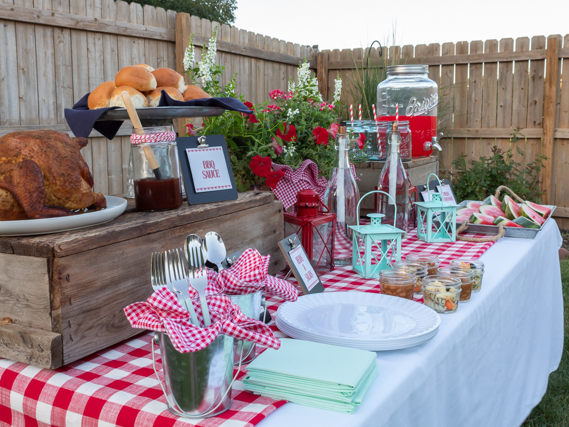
Operator: Tell me the distance from the camera to the navy blue napkin at (x=110, y=128). Tell me briefly.
Robot: About 1.55 meters.
Operator: Tell me the distance from the camera to the glass bottle with stopper at (x=343, y=198). Tell me briefly.
Robot: About 1.71 meters.
Operator: Tell me the distance from the camera to the red gingham napkin at (x=191, y=334). Tell me briefly.
Robot: About 1.05 meters.
Operator: Tell me the distance from the camera to the scalloped white plate at (x=358, y=321). Tell me briefly.
Robot: About 1.33 meters.
Operator: Tell me the distance from the camera to point (x=78, y=203). Tell me briefly.
Robot: About 1.29 meters.
Operator: Tell me the distance from the camera to the potted flower arrangement. Tell me briefly.
Robot: About 1.81 meters.
Operator: is the camera less than 2 meters away from point (x=268, y=363)
True or false?
Robot: True.
Operator: Tell me the distance from the viewpoint to point (x=404, y=343). Answer in a sentence.
Robot: The camera is 1.23 meters from point (x=404, y=343).
